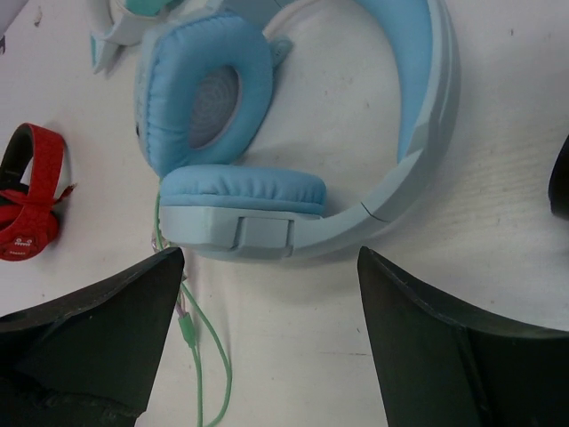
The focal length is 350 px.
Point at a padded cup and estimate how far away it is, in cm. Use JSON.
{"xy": [220, 186], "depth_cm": 16.8}
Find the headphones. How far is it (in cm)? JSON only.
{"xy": [28, 221], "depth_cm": 43.2}
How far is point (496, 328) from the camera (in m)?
0.069
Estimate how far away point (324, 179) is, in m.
0.241
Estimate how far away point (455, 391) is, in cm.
6.9
